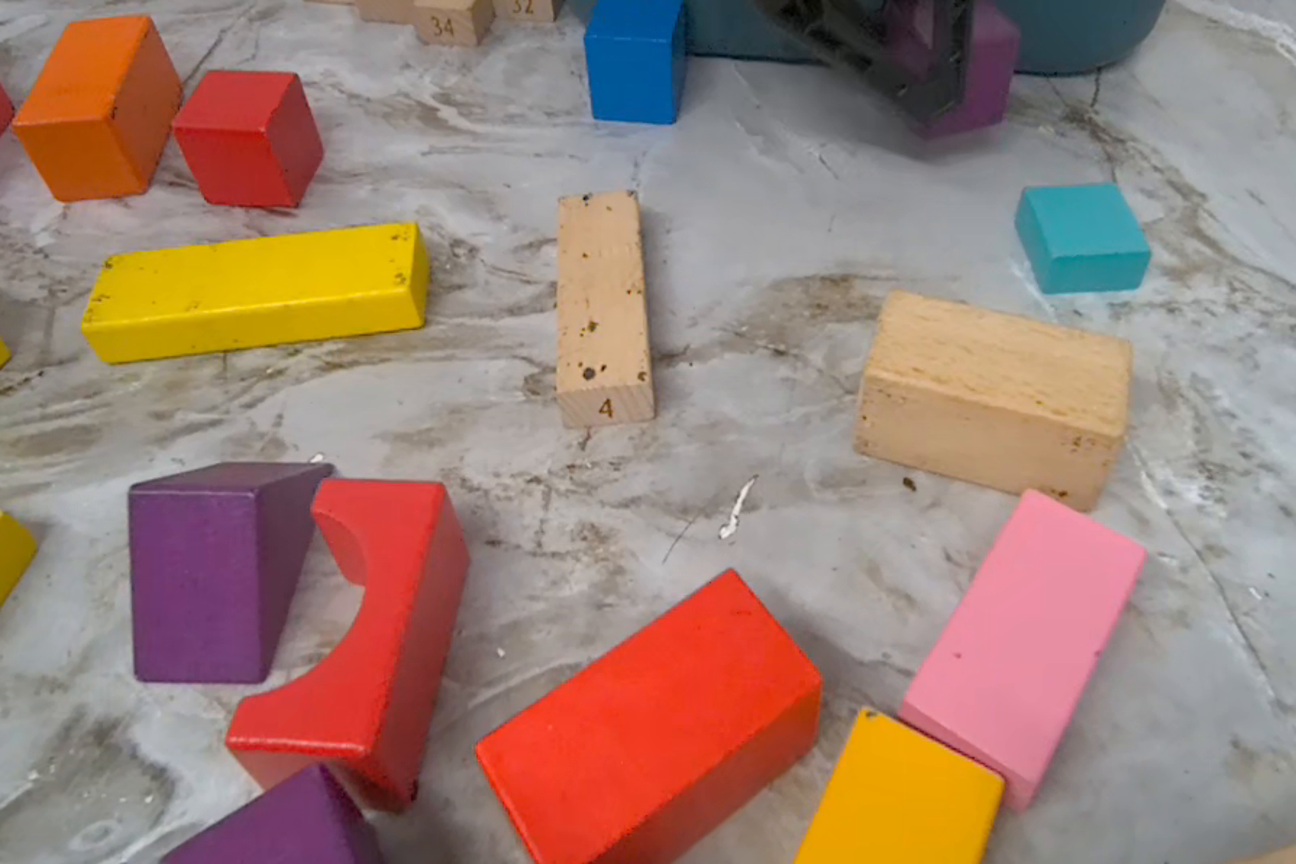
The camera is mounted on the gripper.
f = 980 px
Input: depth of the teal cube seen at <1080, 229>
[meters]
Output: about 0.278 meters
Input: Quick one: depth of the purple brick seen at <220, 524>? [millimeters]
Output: about 213 millimeters
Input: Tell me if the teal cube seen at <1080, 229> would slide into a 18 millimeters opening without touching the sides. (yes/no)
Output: no
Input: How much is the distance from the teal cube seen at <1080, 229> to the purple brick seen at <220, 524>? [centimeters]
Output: about 23.4 centimeters
